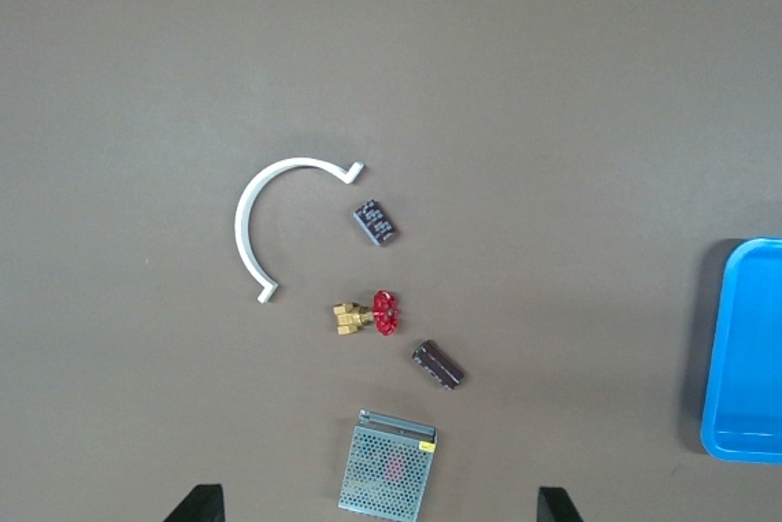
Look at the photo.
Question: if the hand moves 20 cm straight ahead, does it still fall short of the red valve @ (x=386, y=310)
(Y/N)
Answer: Y.

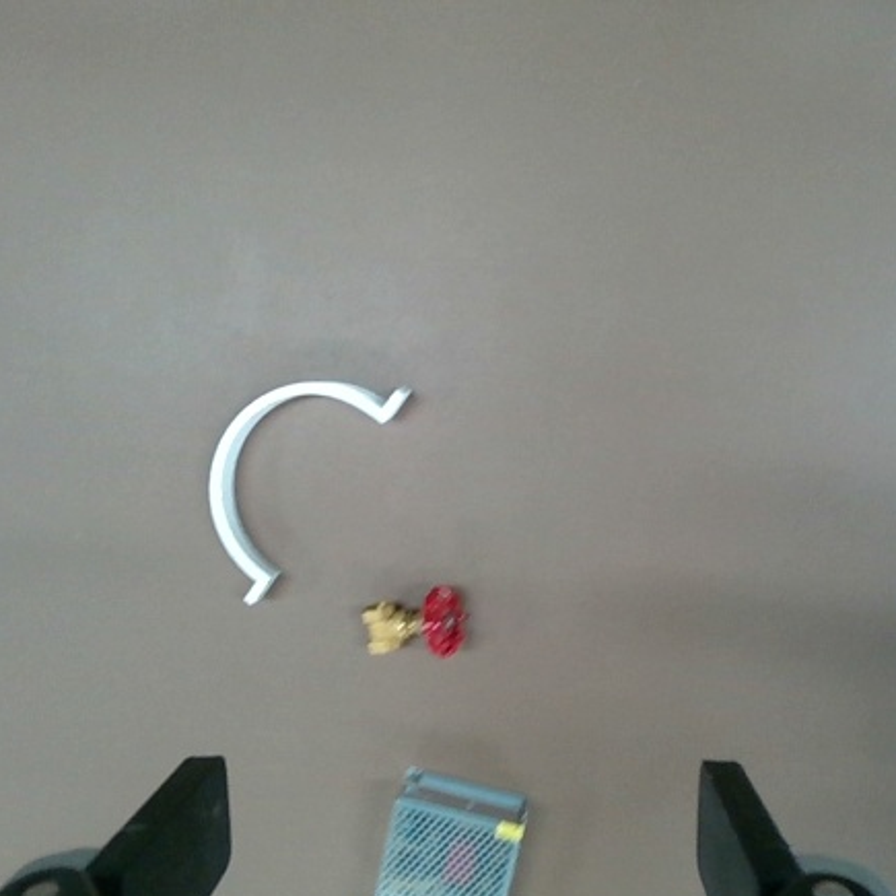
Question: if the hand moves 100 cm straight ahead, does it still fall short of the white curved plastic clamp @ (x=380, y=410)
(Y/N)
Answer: N.

